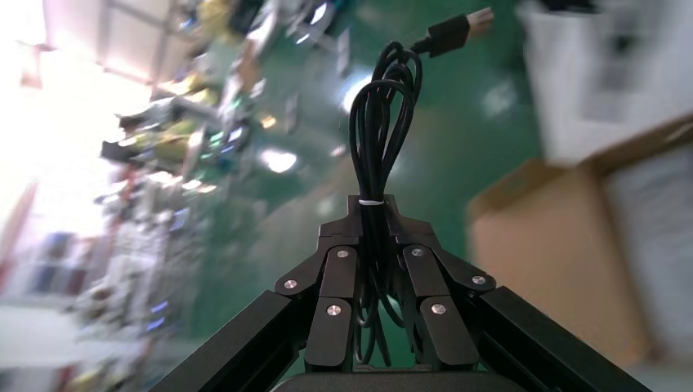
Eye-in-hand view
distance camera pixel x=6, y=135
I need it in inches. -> ~154.8 inches.
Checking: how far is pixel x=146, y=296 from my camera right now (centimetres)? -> ~421.9 centimetres.
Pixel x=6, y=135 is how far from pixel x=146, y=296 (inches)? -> ~93.1 inches.
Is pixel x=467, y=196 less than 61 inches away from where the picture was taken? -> Yes.
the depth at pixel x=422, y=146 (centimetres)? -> ~84.8 centimetres.
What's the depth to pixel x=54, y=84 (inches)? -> ~162.9 inches.
